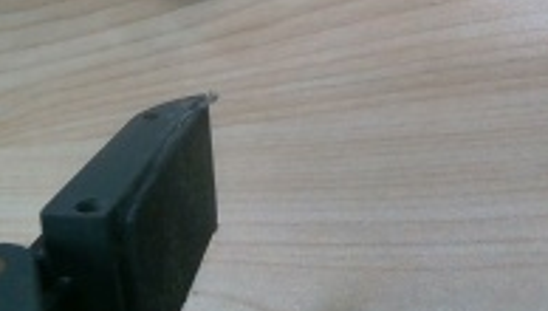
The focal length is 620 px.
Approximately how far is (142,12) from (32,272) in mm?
136

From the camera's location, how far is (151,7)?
7.62 inches

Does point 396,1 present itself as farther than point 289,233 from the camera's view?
Yes

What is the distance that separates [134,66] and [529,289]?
4.82 inches

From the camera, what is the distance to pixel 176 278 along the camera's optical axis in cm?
8.8

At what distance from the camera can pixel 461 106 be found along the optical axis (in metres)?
0.133

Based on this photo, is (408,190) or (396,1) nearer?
(408,190)

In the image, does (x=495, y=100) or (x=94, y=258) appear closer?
(x=94, y=258)

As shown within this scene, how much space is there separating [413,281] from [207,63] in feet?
0.277

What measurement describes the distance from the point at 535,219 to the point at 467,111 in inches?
1.15

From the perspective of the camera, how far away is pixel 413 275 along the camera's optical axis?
0.118 metres

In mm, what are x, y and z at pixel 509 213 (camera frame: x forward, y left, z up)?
(117, -47, -12)

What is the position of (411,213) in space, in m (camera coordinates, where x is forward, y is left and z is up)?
(0.125, -0.028, -0.012)

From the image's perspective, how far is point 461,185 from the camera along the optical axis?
124mm

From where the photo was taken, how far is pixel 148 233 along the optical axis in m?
0.078

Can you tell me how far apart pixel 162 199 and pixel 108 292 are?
1.4 cm

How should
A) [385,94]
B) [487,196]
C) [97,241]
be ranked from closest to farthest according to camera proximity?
[97,241]
[487,196]
[385,94]

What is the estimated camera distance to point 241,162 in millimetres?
148

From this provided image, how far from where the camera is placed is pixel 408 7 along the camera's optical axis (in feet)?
0.506

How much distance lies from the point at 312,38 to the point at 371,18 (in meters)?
0.016

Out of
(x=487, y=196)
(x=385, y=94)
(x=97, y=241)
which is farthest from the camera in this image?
(x=385, y=94)

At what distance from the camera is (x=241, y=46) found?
16.9 centimetres

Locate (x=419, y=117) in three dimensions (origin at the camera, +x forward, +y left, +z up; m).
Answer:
(0.136, -0.033, 0.009)
